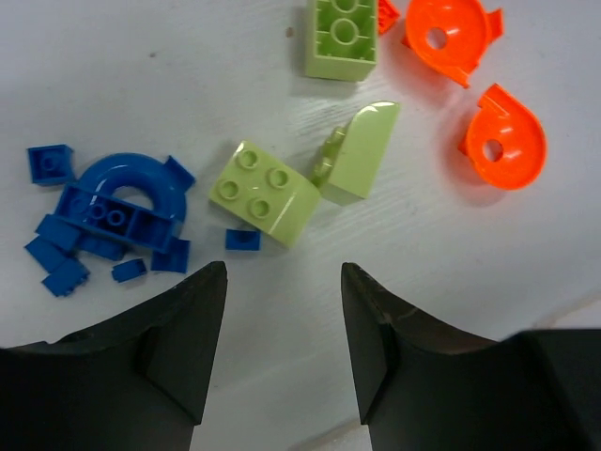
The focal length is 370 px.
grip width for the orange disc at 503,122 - 0.047 m
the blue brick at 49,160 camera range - 0.161 m
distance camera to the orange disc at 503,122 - 0.196 m
